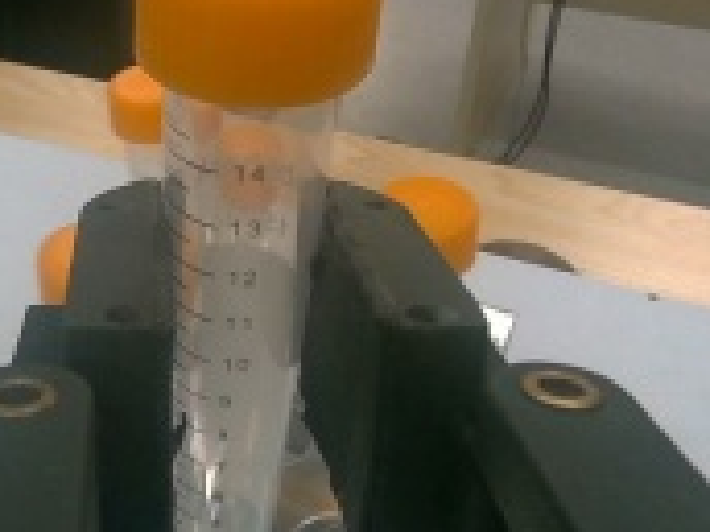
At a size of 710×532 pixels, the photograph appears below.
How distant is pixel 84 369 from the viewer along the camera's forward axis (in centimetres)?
7.4

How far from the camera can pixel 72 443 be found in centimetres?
6.4

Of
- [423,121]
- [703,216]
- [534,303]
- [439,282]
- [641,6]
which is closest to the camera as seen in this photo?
[439,282]

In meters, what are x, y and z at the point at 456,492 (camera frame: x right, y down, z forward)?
(0.009, 0.020, 0.083)

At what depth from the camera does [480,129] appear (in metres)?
1.776

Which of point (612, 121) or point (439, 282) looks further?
point (612, 121)

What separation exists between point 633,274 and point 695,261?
30 mm

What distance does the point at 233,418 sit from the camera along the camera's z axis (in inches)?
3.94

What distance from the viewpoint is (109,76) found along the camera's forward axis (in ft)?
5.221

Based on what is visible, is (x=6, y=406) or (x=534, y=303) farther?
(x=534, y=303)

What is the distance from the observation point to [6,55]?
1437mm

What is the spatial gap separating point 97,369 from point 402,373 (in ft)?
0.086

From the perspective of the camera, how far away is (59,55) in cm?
150.1

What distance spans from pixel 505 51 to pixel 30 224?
1.418 meters

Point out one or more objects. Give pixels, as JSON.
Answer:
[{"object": "orange cap", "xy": [262, 2]}]

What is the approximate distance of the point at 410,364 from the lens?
79mm

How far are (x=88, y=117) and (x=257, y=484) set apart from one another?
415mm

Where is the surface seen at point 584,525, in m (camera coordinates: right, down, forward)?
(0.014, 0.017, 0.062)
